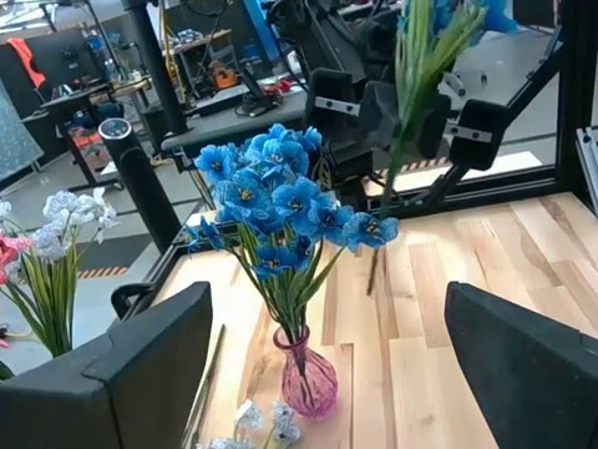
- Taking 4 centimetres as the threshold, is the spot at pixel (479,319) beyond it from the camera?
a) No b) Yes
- b
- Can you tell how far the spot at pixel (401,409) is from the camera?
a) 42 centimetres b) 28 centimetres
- a
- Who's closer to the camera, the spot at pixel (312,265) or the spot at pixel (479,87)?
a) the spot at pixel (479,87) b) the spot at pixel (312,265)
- b
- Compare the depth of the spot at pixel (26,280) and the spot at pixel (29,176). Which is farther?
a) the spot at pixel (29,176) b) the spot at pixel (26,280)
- a
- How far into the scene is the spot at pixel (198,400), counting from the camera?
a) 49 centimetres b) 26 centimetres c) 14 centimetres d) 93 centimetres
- a
